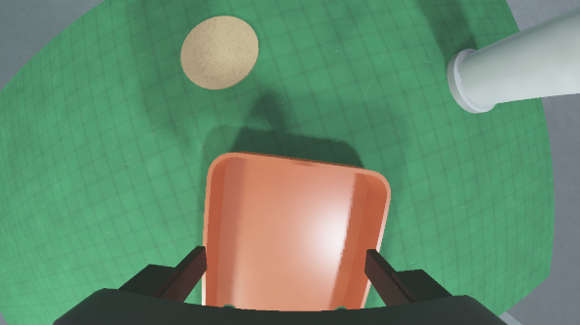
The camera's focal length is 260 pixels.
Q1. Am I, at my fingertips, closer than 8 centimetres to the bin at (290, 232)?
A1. No

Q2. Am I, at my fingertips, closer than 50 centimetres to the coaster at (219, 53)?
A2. Yes

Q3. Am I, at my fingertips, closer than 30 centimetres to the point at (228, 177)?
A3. Yes

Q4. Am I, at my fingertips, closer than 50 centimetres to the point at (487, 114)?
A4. Yes

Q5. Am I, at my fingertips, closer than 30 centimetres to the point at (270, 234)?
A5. Yes

